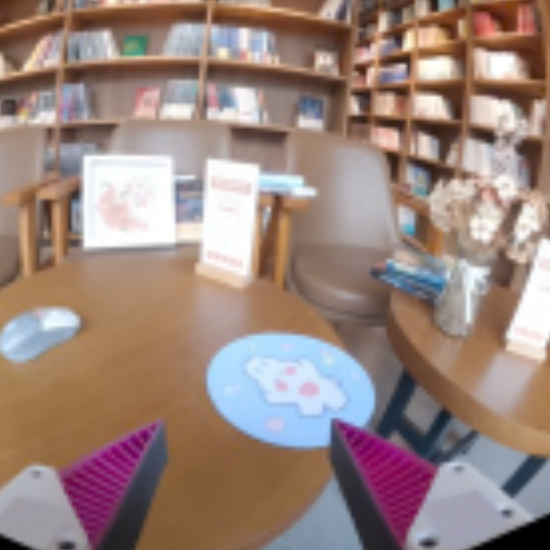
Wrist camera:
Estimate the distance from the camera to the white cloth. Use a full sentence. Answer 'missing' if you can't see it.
missing

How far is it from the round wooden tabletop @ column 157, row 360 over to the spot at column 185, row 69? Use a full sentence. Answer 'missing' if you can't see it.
The Euclidean distance from the round wooden tabletop @ column 157, row 360 to the spot at column 185, row 69 measures 2.064m.

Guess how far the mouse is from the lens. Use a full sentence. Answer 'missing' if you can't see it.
The z-distance from the camera to the mouse is 0.356m.

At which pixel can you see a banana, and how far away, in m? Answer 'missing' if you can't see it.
missing

